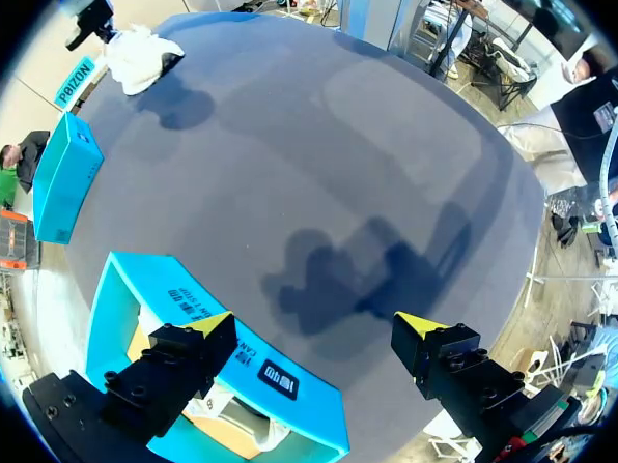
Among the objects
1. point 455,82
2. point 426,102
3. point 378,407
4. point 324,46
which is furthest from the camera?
point 455,82

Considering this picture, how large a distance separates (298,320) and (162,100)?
58.6cm

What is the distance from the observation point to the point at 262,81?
0.371m

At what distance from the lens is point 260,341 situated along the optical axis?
11.66 inches

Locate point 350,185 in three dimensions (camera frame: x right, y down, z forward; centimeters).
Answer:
(6.5, -7.1, 33.0)

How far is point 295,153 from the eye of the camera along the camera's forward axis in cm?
34.2

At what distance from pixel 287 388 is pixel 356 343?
0.128m

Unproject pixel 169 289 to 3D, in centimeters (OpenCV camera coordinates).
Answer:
(-18.4, 7.6, 24.0)

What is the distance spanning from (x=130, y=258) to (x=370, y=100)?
47.2 centimetres

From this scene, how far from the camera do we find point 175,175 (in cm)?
35.0

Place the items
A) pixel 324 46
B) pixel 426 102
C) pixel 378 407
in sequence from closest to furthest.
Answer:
1. pixel 378 407
2. pixel 426 102
3. pixel 324 46

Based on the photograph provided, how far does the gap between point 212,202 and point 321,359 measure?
1.010 feet

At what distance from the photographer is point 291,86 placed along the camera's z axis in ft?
1.195

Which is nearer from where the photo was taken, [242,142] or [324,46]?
[242,142]

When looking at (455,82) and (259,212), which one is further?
(455,82)

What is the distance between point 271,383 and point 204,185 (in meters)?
0.319

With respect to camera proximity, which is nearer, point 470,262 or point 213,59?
point 470,262

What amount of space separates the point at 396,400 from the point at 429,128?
0.504m

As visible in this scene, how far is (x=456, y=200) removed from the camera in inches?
12.56

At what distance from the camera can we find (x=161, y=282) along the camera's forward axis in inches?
9.40

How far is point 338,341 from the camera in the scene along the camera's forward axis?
299 millimetres

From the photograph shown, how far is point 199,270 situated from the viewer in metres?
0.324

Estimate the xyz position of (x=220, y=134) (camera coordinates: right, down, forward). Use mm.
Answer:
(-166, -181, 356)
